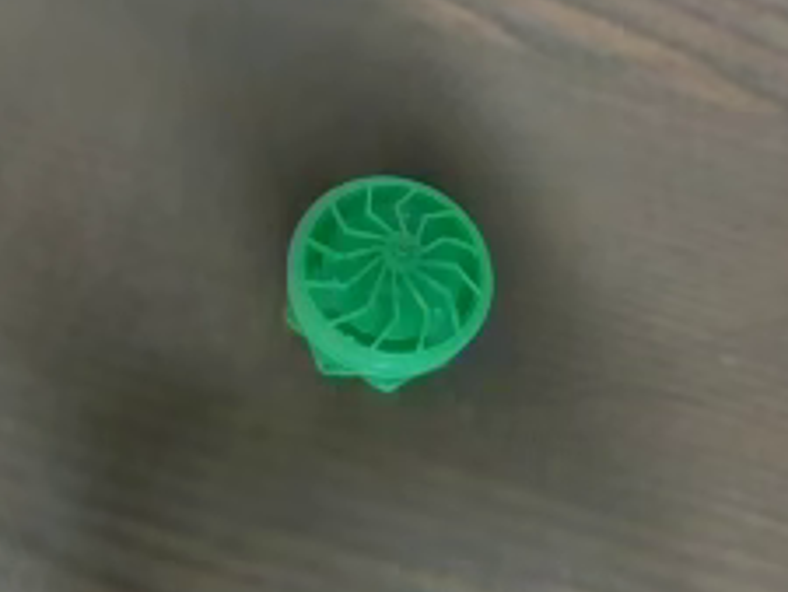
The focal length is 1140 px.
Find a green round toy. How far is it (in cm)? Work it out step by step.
Pixel: (386, 246)
Edges: (340, 186), (432, 371)
Span in pixels = √((432 − 340)² + (371 − 186)²) = 207 px
True span ≈ 5.2 cm
Distance from the camera = focal length × true span / span in pixels = 1140 × 5.2 / 207 = 28.6 cm
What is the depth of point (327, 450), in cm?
29.0
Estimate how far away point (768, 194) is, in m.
0.34
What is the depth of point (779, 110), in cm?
35.4
